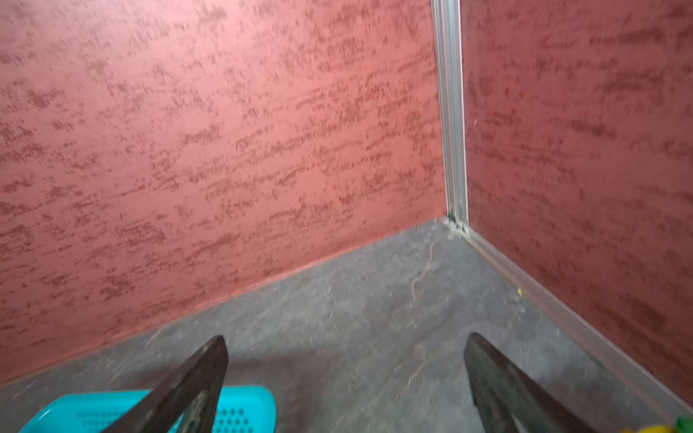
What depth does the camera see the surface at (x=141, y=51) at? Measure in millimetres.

I'd say 368 mm.

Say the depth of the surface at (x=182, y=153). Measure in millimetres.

Depth: 435 mm.

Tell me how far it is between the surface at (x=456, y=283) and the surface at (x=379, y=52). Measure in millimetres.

About 402 mm apart.

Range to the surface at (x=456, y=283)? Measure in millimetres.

Roughly 420 mm from the viewpoint.

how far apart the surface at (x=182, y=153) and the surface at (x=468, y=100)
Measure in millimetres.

About 529 mm apart.

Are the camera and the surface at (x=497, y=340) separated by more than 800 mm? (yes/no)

No

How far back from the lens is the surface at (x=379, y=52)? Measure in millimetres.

Around 433 mm.

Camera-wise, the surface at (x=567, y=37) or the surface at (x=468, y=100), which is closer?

Looks like the surface at (x=567, y=37).

